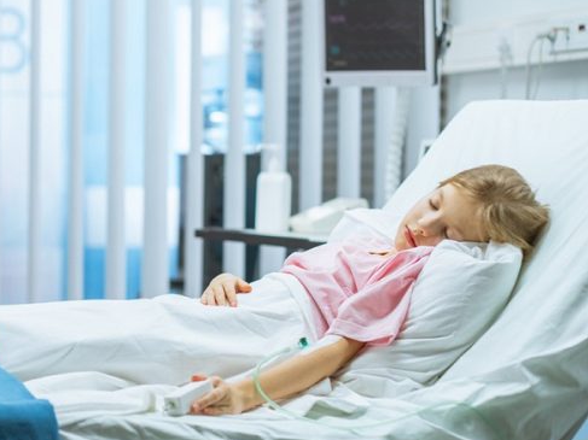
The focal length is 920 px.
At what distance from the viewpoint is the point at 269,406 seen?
4.24 ft

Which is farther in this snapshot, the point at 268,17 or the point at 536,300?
the point at 268,17

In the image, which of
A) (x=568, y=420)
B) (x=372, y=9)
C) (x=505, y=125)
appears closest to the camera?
(x=568, y=420)

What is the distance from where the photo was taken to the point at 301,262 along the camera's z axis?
1.71m

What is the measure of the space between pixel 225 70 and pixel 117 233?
1.93 feet

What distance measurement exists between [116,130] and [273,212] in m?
0.52

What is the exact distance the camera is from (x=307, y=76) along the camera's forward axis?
2.81 metres

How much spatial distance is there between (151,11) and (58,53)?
0.29 meters

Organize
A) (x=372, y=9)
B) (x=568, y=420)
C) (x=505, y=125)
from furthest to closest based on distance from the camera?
1. (x=372, y=9)
2. (x=505, y=125)
3. (x=568, y=420)

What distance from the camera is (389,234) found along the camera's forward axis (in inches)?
69.7

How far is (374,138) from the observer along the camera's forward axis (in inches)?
114

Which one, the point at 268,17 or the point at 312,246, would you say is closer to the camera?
the point at 312,246

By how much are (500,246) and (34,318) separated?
76 cm

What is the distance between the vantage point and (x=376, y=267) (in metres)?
1.58

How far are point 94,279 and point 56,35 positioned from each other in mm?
717

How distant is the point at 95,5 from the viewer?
261cm

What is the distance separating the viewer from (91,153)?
8.65 feet

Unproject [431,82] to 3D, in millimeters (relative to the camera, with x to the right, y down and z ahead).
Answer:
(353, -355, 2394)

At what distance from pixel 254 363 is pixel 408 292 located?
27 cm

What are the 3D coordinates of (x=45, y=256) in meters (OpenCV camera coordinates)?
(-0.72, 0.10, 2.61)

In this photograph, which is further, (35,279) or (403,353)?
(35,279)

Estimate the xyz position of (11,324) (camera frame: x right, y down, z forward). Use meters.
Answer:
(-0.43, 0.16, 1.37)

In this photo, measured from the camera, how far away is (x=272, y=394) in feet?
4.32
